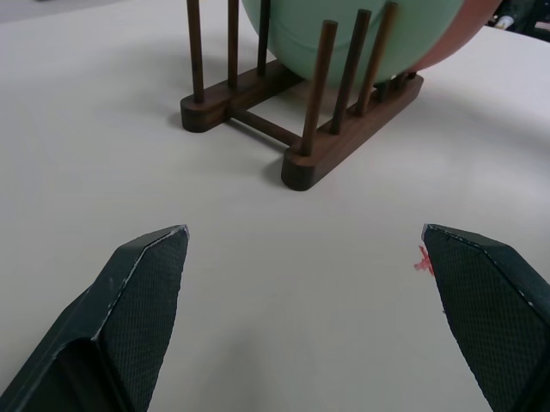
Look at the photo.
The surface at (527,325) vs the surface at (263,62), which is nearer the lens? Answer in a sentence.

From the camera's viewpoint, the closer of the surface at (527,325) and the surface at (263,62) is the surface at (527,325).

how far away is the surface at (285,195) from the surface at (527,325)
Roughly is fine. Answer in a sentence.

The real-world distance between the surface at (527,325) and the surface at (285,195) is approximately 0.16 m.

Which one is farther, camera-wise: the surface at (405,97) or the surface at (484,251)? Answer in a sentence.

Of the surface at (405,97) and the surface at (484,251), the one farther from the camera is the surface at (405,97).

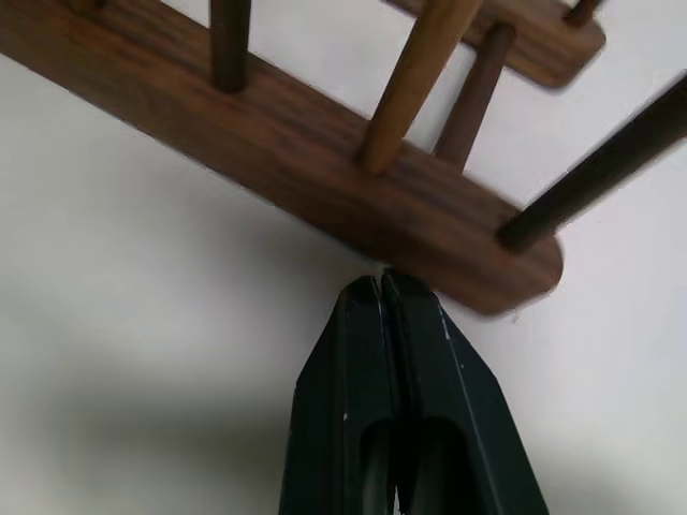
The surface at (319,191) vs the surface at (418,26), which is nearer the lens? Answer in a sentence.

From the camera's viewpoint, the closer of the surface at (319,191) and the surface at (418,26) is the surface at (418,26).

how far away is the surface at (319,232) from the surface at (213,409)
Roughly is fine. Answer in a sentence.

The real-world distance between the surface at (213,409) and the surface at (319,232) is approximately 0.05 m.

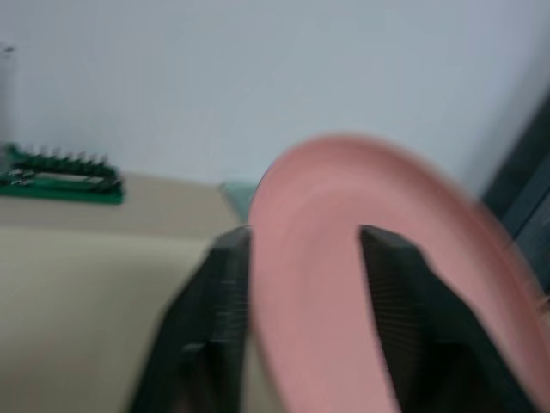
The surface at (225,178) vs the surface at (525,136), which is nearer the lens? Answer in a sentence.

From the camera's viewpoint, the closer of the surface at (225,178) and the surface at (525,136) is the surface at (225,178).

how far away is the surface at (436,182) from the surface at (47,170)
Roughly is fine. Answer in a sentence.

The real-world distance between the surface at (47,170) and the surface at (436,182) is approximately 0.49 m.

